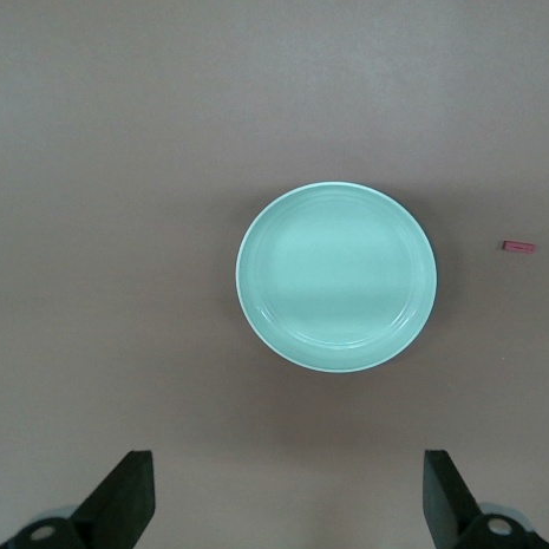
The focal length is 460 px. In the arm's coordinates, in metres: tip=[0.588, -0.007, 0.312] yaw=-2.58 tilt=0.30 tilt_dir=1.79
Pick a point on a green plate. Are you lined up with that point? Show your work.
Green plate: pixel (337, 265)
Where the gripper would land: (339, 236)
Offset right in the image ≈ -0.003 m
Offset up in the image ≈ -0.029 m
Image right, in the arm's axes = (cos(yaw), sin(yaw)) = (cos(-2.58), sin(-2.58)) = (-0.846, -0.533)
Image up, in the arm's axes = (-sin(yaw), cos(yaw)) = (0.533, -0.846)
Move = offset right × image right + offset up × image up = -0.003 × (-0.846, -0.533) + (-0.029) × (0.533, -0.846) = (-0.013, 0.026) m
Goal = tip + move = (0.588, -0.007) + (-0.013, 0.026) = (0.575, 0.019) m
Length of the move = √((-0.013)² + 0.026²) = 0.029 m
Lined up (within 0.02 m)? 0.029 ≥ 0.02, so no
